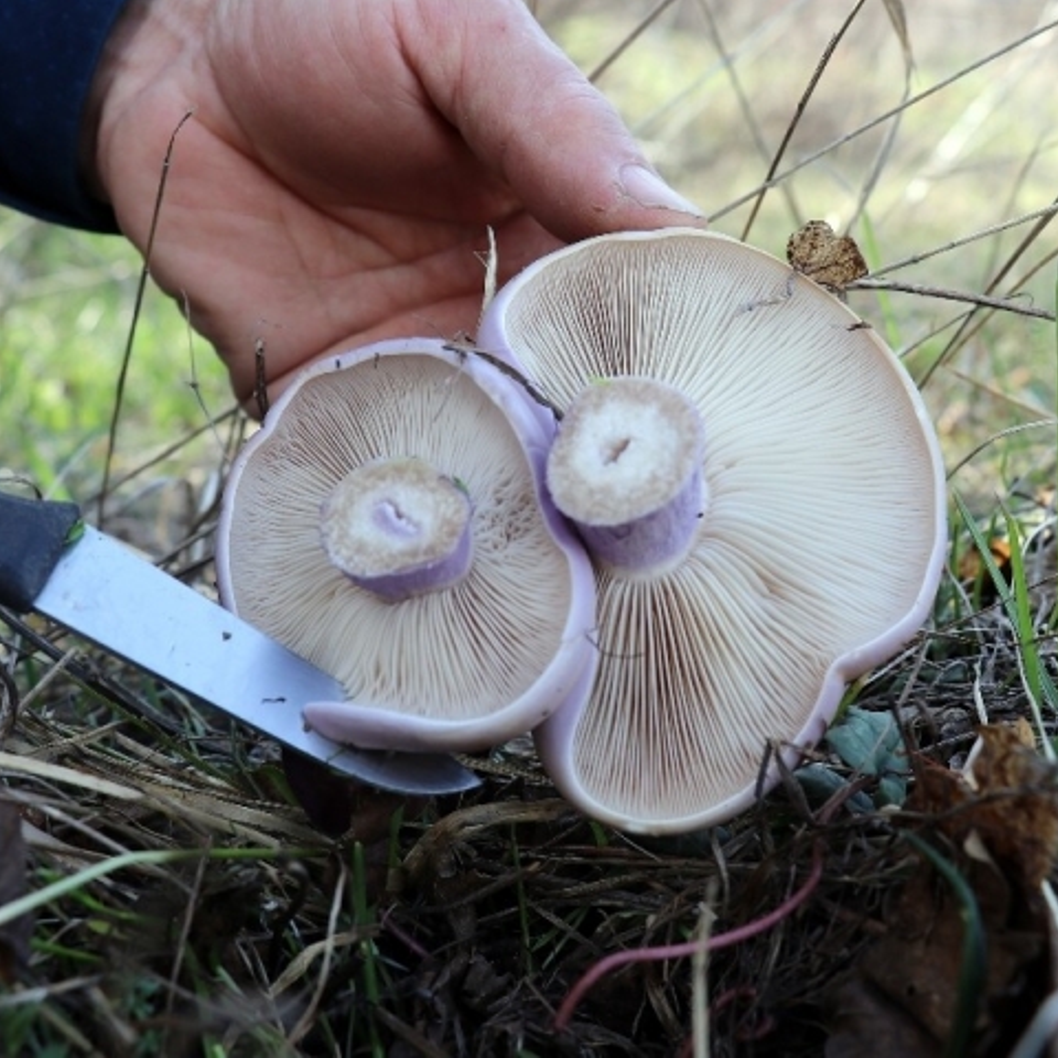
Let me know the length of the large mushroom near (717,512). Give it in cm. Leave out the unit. 10.8
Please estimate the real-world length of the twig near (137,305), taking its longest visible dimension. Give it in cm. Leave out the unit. 9.2
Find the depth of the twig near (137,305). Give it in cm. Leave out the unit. 37.4
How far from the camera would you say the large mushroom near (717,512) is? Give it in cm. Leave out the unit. 31.3
